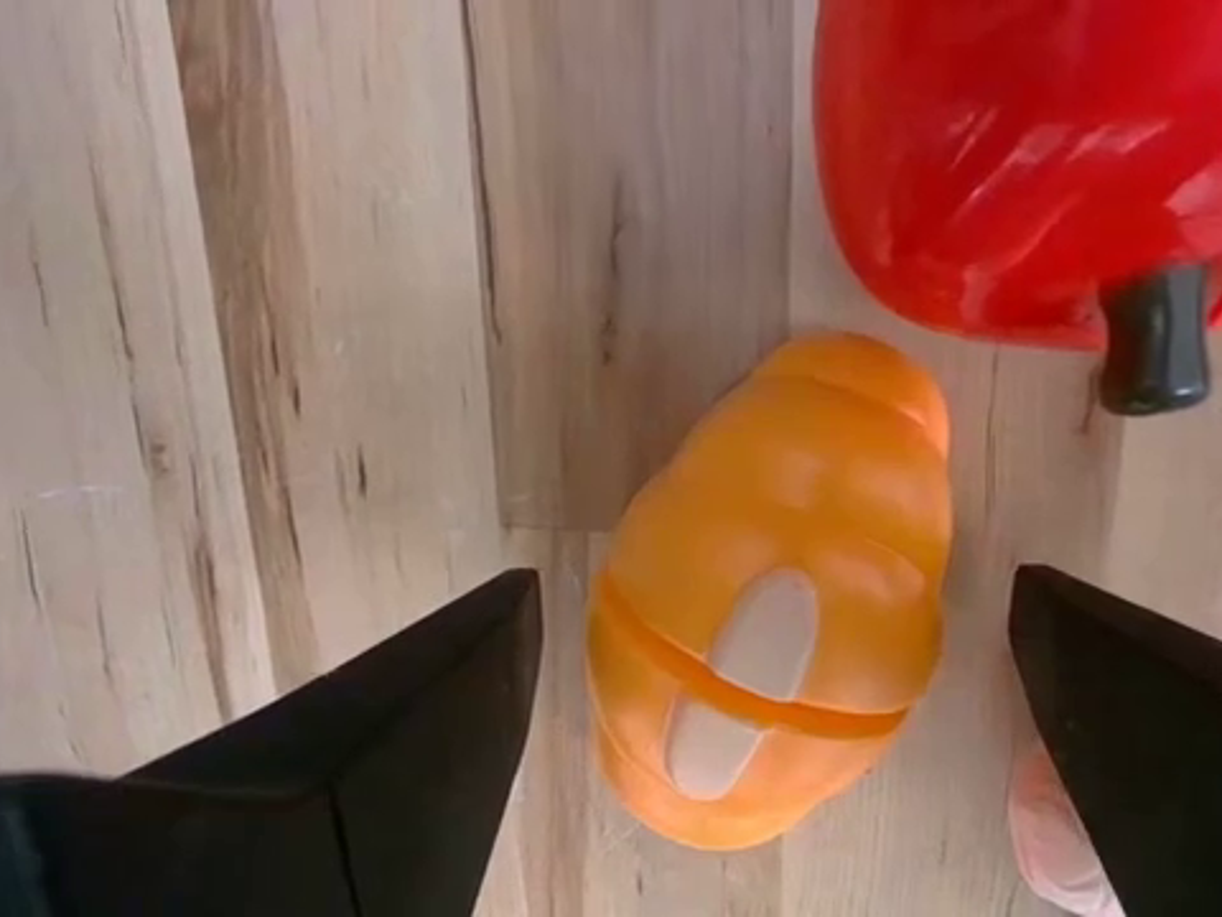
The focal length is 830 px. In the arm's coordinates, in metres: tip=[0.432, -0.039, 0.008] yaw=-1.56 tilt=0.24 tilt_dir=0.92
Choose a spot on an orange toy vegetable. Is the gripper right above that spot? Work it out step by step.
Orange toy vegetable: at (770, 592)
Spot straight below the gripper: (789, 599)
Offset right in the picture ≈ -0.001 m
Offset up in the picture ≈ 0.009 m
Picture right, in the arm's axes = (cos(yaw), sin(yaw)) = (cos(-1.56), sin(-1.56)) = (0.011, -1.000)
Picture up, in the arm's axes = (-sin(yaw), cos(yaw)) = (1.000, 0.011)
Move = offset right × picture right + offset up × picture up = -0.001 × (0.011, -1.000) + 0.009 × (1.000, 0.011) = (0.009, 0.001) m
Goal = tip + move = (0.432, -0.039) + (0.009, 0.001) = (0.441, -0.038) m
Distance to move = √(0.009² + 0.001²) = 0.009 m
Lined up (within 0.02 m)? 0.009 < 0.02, so yes
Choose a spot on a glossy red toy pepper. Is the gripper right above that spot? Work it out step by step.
Glossy red toy pepper: at (1101, 154)
Spot straight below the gripper: (789, 599)
Offset right in the picture ≈ 0.025 m
Offset up in the picture ≈ 0.050 m
Picture right, in the arm's axes = (cos(yaw), sin(yaw)) = (cos(-1.56), sin(-1.56)) = (0.011, -1.000)
Picture up, in the arm's axes = (-sin(yaw), cos(yaw)) = (1.000, 0.011)
Move = offset right × picture right + offset up × picture up = 0.025 × (0.011, -1.000) + 0.050 × (1.000, 0.011) = (0.050, -0.024) m
Goal = tip + move = (0.432, -0.039) + (0.050, -0.024) = (0.482, -0.063) m
Distance to move = √(0.050² + (-0.024)²) = 0.055 m
Lined up (within 0.02 m)? 0.055 ≥ 0.02, so no
